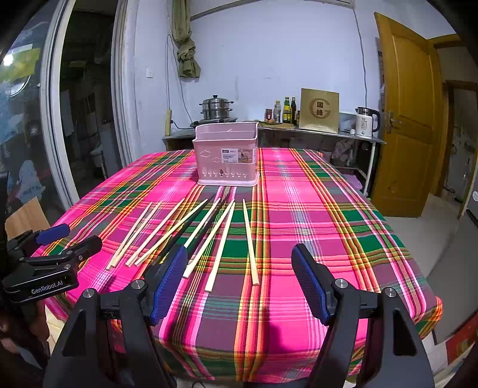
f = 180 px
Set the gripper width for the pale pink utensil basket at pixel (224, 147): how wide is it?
14.3 centimetres

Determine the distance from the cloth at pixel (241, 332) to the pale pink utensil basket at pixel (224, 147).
34.8 centimetres

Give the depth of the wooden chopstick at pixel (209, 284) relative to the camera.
19.4 centimetres

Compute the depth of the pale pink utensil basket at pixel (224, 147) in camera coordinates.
39.1 centimetres

